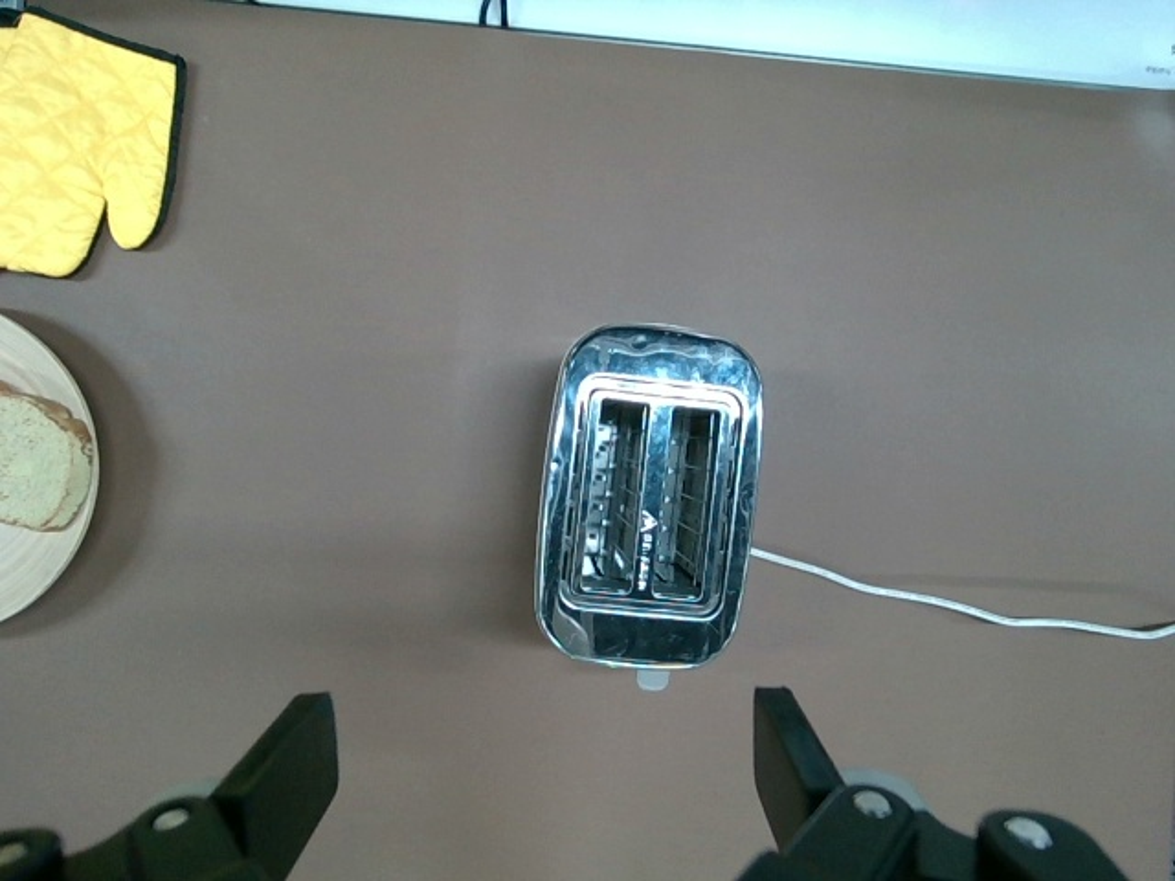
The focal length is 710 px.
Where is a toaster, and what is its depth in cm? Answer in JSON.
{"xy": [650, 478], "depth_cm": 51.1}
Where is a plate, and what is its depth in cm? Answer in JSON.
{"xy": [33, 558], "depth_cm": 62.5}
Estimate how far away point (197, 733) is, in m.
0.666
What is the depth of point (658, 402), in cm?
50.9
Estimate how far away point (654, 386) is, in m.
0.507
